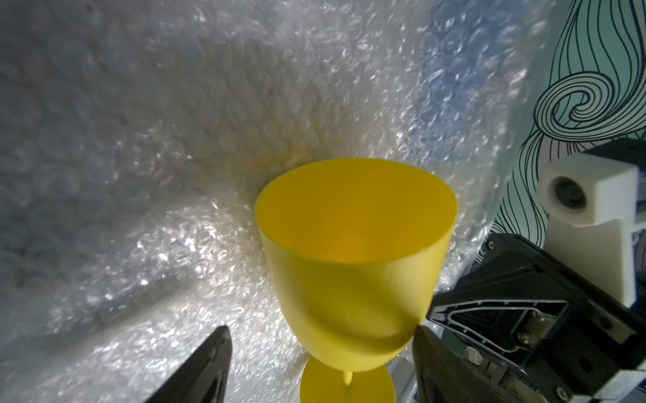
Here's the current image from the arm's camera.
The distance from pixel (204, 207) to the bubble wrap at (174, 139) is 2.9 centimetres.
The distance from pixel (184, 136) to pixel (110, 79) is 2.4 centimetres.
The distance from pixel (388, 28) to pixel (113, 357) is 20.7 centimetres.
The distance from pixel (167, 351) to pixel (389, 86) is 18.9 centimetres.
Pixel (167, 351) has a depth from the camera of 11.0 centimetres.
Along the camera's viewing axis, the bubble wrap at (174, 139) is 8.5 centimetres out.
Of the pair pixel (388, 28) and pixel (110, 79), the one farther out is pixel (388, 28).
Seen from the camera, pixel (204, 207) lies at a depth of 10.0 centimetres.
